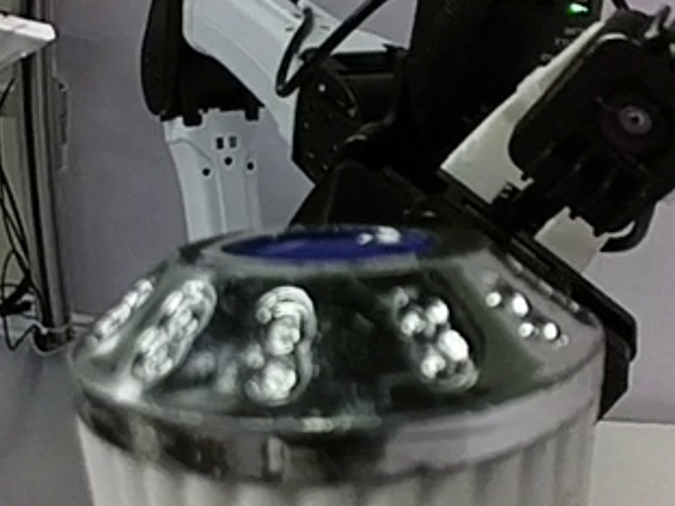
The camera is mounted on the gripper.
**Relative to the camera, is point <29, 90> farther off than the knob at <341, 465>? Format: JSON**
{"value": true}

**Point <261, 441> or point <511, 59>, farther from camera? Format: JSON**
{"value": "point <511, 59>"}

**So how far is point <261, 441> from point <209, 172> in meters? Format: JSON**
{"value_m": 0.495}

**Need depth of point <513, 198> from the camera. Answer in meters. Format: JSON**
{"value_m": 0.198}

